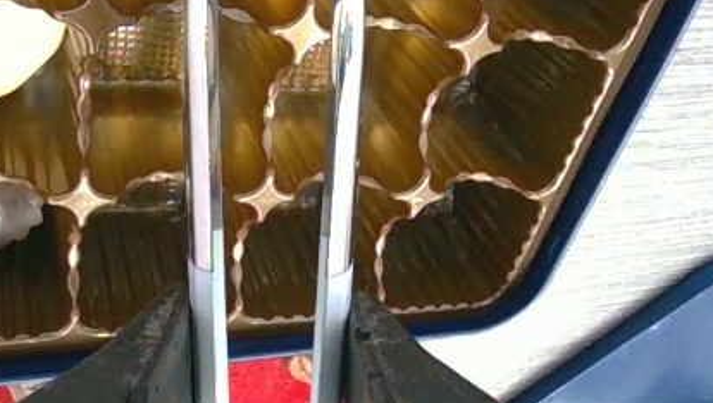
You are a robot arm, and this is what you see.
As for the spot at pixel (142, 264) and the spot at pixel (626, 173), the farther away is the spot at pixel (626, 173).
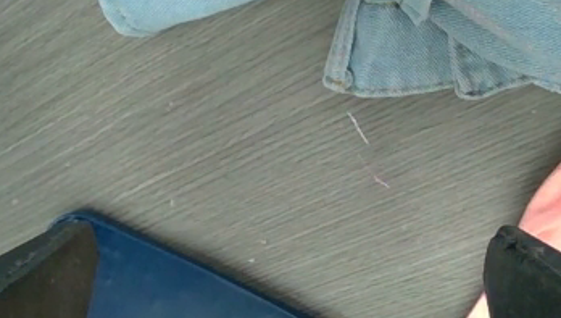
As for the spot at pixel (555, 179) and the spot at pixel (115, 138), the farther away is the spot at pixel (115, 138).
